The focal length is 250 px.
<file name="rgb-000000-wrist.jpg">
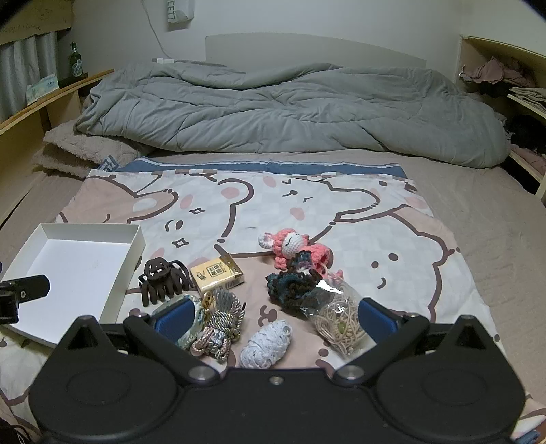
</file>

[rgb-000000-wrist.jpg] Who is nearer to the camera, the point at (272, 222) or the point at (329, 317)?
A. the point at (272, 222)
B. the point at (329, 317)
B. the point at (329, 317)
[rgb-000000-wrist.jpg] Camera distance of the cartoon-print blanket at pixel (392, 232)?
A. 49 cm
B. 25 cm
A. 49 cm
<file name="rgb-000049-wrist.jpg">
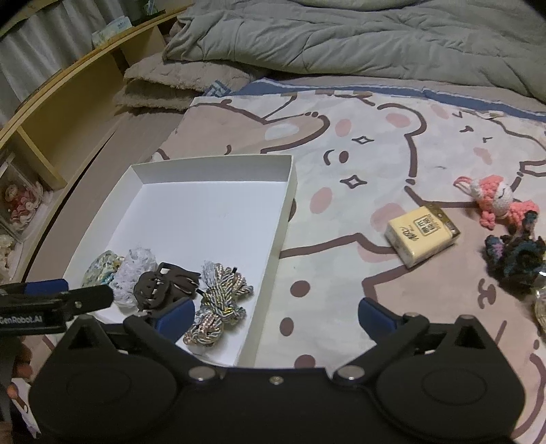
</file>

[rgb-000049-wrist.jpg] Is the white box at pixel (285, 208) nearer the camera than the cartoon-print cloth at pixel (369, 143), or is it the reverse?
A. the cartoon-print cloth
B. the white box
B. the white box
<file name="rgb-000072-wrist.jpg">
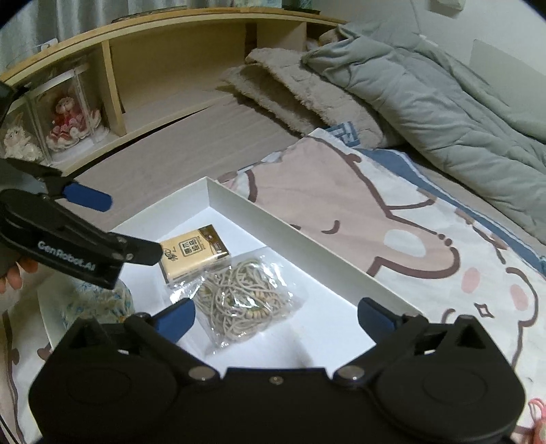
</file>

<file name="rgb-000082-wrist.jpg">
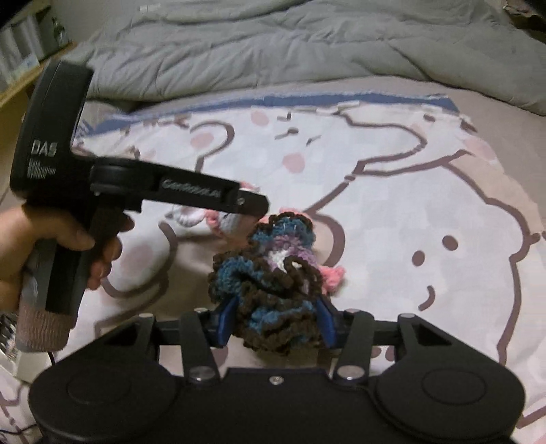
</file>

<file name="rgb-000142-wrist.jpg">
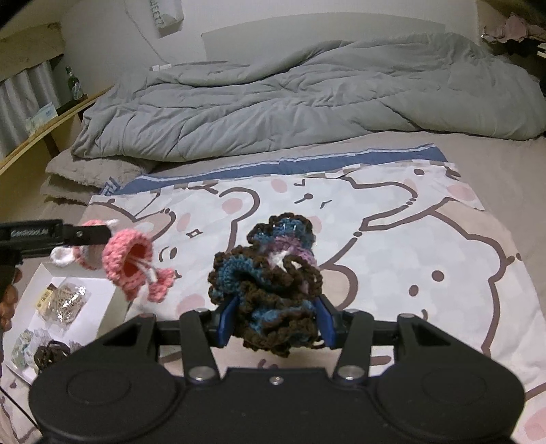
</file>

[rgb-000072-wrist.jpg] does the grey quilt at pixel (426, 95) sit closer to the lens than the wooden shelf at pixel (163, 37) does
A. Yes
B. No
A. Yes
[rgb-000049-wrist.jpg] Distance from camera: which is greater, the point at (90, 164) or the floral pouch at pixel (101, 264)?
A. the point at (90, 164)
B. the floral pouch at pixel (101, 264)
A. the point at (90, 164)
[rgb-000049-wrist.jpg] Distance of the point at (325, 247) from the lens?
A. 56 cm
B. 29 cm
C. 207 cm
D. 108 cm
B. 29 cm
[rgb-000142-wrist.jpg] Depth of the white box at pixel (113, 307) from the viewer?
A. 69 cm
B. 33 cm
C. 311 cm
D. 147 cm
B. 33 cm
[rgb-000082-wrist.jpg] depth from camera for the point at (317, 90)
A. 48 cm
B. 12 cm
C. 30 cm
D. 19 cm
A. 48 cm
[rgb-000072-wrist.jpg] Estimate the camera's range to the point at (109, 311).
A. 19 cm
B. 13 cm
A. 19 cm
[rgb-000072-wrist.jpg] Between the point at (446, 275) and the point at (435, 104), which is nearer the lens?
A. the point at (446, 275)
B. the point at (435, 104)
A. the point at (446, 275)
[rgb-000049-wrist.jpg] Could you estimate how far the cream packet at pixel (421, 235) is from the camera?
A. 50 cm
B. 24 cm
B. 24 cm
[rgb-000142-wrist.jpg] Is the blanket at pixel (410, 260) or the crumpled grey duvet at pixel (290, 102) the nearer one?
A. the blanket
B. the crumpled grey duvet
A. the blanket
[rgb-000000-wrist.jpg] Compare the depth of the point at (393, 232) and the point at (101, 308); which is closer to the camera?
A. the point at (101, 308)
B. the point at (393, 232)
A. the point at (101, 308)
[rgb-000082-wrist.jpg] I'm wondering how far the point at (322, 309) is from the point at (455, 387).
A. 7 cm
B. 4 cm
A. 7 cm
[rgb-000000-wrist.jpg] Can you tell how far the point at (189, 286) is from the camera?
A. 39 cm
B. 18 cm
A. 39 cm
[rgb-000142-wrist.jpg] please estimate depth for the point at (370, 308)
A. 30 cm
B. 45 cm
A. 30 cm
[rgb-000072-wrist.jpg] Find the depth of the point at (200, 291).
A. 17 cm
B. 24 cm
B. 24 cm
